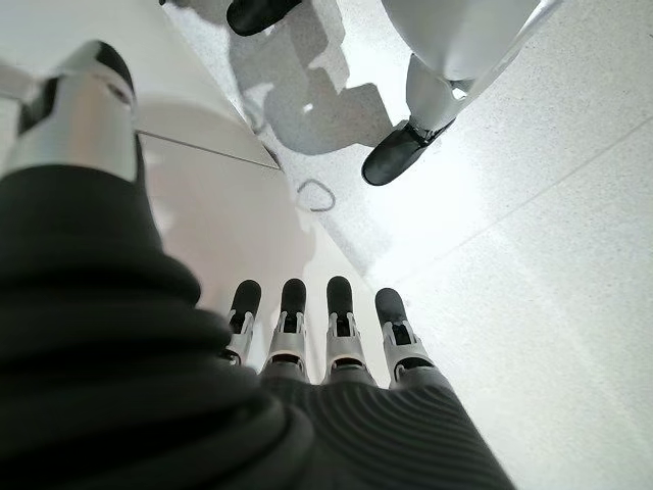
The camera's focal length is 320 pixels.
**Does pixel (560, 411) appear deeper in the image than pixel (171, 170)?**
Yep

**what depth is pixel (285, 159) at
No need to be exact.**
58 cm

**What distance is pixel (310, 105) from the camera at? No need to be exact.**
57 cm

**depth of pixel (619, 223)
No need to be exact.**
55 cm

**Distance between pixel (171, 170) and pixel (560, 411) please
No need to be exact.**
76 cm

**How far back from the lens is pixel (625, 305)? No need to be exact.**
56 cm

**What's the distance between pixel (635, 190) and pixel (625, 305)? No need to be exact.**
19 cm

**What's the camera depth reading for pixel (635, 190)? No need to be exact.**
54 cm

